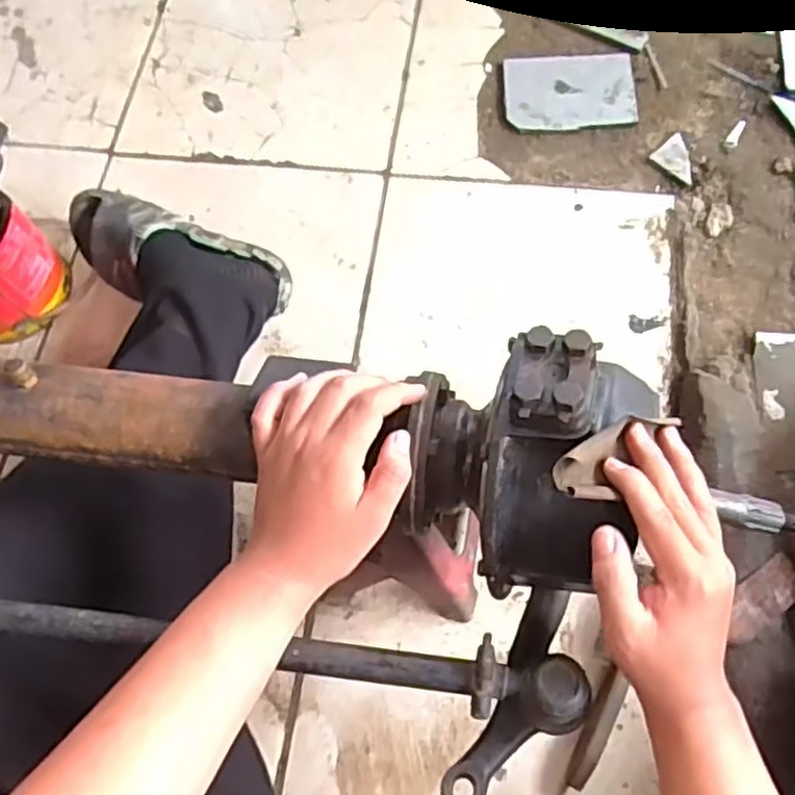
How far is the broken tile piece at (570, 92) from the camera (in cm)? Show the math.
Edge pixels: (502, 96), (635, 90)
Physical size: about 19.6 cm
Apparent size = sqrt((635 - 502)^2 + (96 - 90)^2) = 133 px
Focal length: about 730 px
Distance from the camera = focal length * physical size / apparent size = 730 * 19.6 / 133 = 107.6 cm
